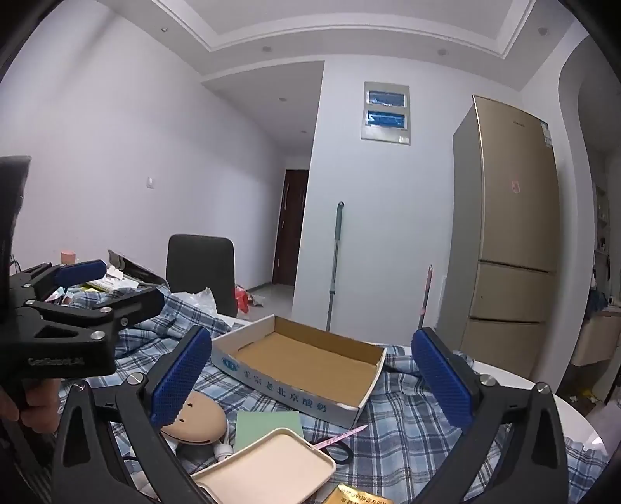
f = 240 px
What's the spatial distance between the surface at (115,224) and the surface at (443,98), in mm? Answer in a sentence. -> The segment joining the surface at (115,224) and the surface at (443,98) has a length of 2523 millimetres.
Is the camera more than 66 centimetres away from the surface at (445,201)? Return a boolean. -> True
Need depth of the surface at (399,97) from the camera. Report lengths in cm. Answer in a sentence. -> The surface at (399,97) has a depth from the camera of 129.4 centimetres.
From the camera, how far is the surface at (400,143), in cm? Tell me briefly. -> The depth of the surface at (400,143) is 133.2 centimetres.
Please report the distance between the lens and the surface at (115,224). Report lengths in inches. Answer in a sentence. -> The distance from the camera to the surface at (115,224) is 50.9 inches.
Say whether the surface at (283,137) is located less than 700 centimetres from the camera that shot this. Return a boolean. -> True
